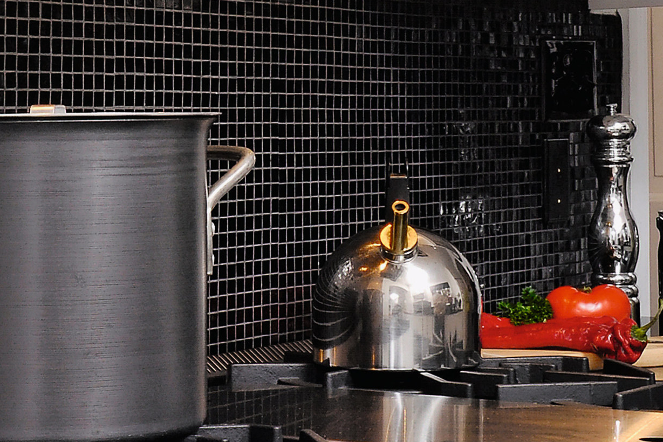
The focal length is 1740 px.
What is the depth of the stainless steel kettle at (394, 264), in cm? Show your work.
Opposite edges: (396, 175), (396, 370)
True size ~ 22.5 cm
Size in the image = 370 - 175 = 195 px
Depth = focal length * true size / size in the image = 1740 * 22.5 / 195 = 200.8 cm
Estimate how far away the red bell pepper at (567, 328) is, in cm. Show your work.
Opposite edges: (479, 323), (644, 339)
True size ~ 21.4 cm
Size in the image = sqrt((644 - 479)**2 + (339 - 323)**2) = 166 px
Depth = focal length * true size / size in the image = 1740 * 21.4 / 166 = 224.3 cm
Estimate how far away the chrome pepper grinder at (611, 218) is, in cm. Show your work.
Opposite edges: (631, 119), (635, 323)
True size ~ 31.7 cm
Size in the image = sqrt((635 - 631)**2 + (323 - 119)**2) = 204 px
Depth = focal length * true size / size in the image = 1740 * 31.7 / 204 = 270.4 cm
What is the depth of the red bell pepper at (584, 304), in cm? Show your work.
Opposite edges: (547, 299), (630, 302)
True size ~ 11.0 cm
Size in the image = sqrt((630 - 547)**2 + (302 - 299)**2) = 83 px
Depth = focal length * true size / size in the image = 1740 * 11.0 / 83 = 230.6 cm
